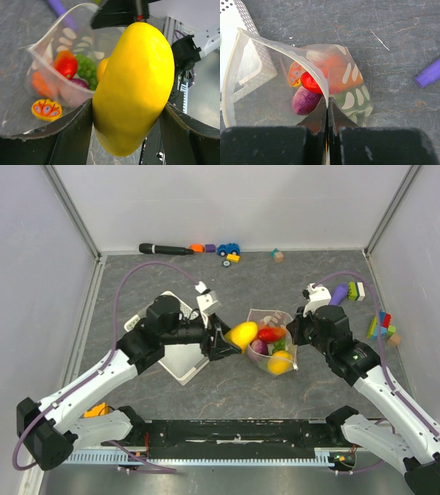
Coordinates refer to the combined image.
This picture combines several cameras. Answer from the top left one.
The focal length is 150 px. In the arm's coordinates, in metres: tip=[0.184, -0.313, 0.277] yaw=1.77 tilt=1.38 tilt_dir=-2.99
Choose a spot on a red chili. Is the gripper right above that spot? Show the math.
Red chili: pixel (65, 65)
Spot straight below the gripper: (126, 101)
Gap right in the image: about -0.092 m
Gap up in the image: about 0.125 m
Image right, in the arm's axes = (cos(yaw), sin(yaw)) = (cos(1.77), sin(1.77)) = (-0.198, 0.980)
Image up, in the arm's axes = (-sin(yaw), cos(yaw)) = (-0.980, -0.198)
Move = gap right * image right + gap up * image up = -0.092 * (-0.198, 0.980) + 0.125 * (-0.980, -0.198) = (-0.104, -0.115) m
Goal = tip + move = (0.184, -0.313) + (-0.104, -0.115) = (0.080, -0.428) m
Length of the move = sqrt((-0.104)^2 + (-0.115)^2) = 0.155 m
Lined up (within 0.02 m)? 0.155 >= 0.02, so no
